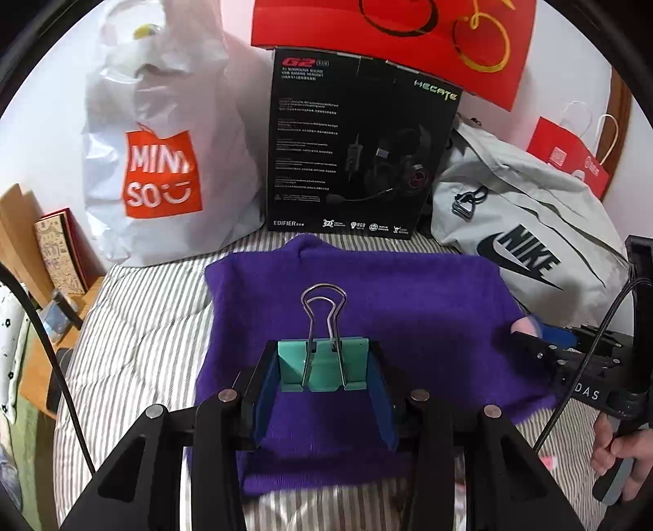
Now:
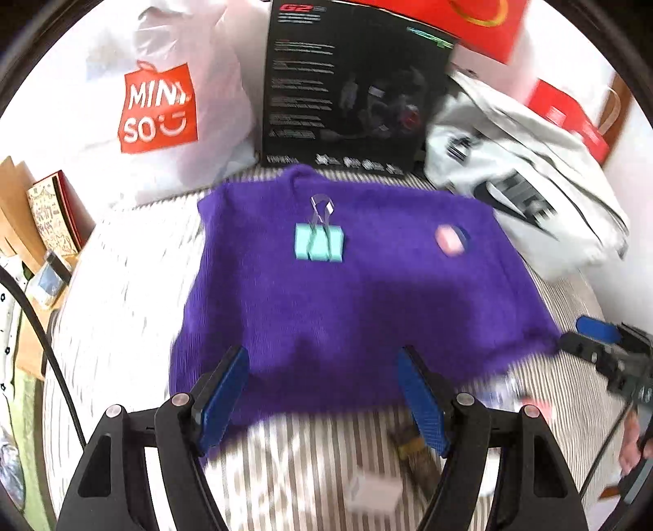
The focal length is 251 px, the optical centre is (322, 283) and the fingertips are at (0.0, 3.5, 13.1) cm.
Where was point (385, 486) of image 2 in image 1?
out of view
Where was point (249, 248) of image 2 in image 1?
[259, 322]
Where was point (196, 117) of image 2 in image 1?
[199, 187]
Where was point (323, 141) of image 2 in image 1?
[328, 204]
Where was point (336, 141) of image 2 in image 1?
[341, 203]
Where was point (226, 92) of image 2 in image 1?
[230, 156]
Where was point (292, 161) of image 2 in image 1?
[298, 225]
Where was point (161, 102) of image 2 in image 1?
[164, 169]
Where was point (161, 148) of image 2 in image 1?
[167, 215]
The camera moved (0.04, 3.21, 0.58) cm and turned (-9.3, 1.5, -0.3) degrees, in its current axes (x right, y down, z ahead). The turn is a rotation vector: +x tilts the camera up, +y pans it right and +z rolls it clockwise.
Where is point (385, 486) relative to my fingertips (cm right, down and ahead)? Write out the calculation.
In image 1: out of view, so can't triangulate
Estimated depth ≈ 11.5 cm
Right of the camera ≈ 3.9 cm
Down from the camera ≈ 12.7 cm
From the fingertips = (right, down, depth) − fingertips = (3.9, 12.7, 11.5) − (0.0, 3.5, 13.1) = (3.9, 9.2, -1.6) cm
Would closing now pinch that exact spot? no
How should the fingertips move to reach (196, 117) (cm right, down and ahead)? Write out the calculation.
In image 1: (199, 187)
Lens distortion: too large to triangulate
Estimated depth ≈ 16.9 cm
Right of the camera ≈ -11.5 cm
Down from the camera ≈ -15.0 cm
From the fingertips = (right, down, depth) − fingertips = (-11.5, -15.0, 16.9) − (0.0, 3.5, 13.1) = (-11.5, -18.5, 3.8) cm
Would closing now pinch that exact spot? no
